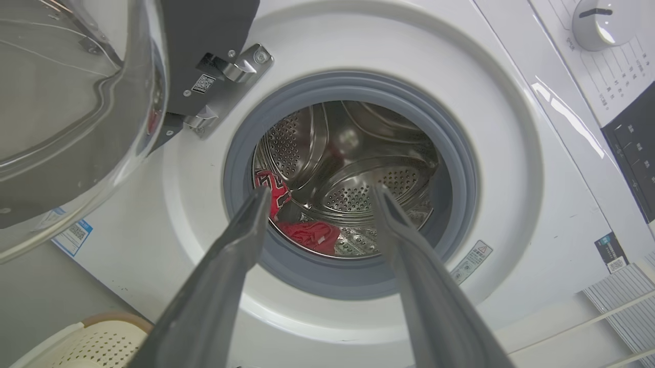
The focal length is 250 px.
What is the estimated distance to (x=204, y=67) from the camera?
23.6 cm

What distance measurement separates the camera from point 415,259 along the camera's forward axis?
0.07 meters

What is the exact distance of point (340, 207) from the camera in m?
0.77

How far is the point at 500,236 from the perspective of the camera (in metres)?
0.33

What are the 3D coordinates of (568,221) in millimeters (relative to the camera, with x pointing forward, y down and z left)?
(295, 52, -294)

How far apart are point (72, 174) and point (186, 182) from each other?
20.3 centimetres

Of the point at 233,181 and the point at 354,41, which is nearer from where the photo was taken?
the point at 354,41

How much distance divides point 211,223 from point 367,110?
45.0cm

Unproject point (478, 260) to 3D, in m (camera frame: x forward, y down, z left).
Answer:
(0.352, 0.117, -0.215)

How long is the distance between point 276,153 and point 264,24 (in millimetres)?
508

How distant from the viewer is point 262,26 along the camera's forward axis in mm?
269

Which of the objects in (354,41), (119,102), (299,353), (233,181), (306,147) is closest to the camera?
(119,102)

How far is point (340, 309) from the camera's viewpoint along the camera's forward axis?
1.380ft

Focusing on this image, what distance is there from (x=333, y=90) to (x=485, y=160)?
0.20 m

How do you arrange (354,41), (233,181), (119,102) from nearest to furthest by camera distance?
(119,102), (354,41), (233,181)

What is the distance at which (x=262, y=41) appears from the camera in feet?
0.92

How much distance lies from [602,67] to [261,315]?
21.80 inches

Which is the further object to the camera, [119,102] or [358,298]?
[358,298]

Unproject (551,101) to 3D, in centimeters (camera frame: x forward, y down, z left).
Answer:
(25.3, -7.9, -23.4)

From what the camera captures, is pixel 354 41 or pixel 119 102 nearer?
pixel 119 102

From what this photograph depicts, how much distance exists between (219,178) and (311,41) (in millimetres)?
217

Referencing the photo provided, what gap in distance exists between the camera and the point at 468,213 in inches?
12.76

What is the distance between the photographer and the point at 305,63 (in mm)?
287
